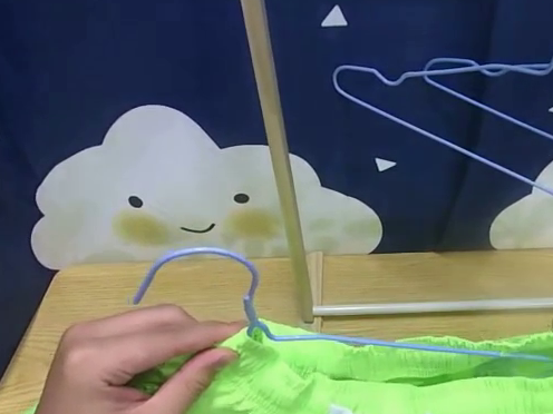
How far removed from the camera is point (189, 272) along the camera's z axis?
74.8 cm

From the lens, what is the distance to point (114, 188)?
67.6 centimetres

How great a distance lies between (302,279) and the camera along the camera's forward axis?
1.899ft

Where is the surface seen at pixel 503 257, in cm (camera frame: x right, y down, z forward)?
(30.6, 7.6, 69.3)

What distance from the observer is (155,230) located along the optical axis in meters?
0.712

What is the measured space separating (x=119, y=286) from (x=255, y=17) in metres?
0.480

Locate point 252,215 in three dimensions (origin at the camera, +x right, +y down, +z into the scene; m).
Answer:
(-0.030, 0.011, 0.678)

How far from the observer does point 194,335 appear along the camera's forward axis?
1.026 feet

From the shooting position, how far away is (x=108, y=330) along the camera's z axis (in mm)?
313

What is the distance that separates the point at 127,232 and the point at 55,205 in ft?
0.314

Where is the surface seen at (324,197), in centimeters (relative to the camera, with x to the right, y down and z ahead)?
(6.0, -1.3, 65.9)

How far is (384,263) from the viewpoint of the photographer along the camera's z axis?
71.6 centimetres

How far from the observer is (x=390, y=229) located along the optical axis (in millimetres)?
685

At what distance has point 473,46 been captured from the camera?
1.574 ft

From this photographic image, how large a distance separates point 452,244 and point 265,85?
0.403m
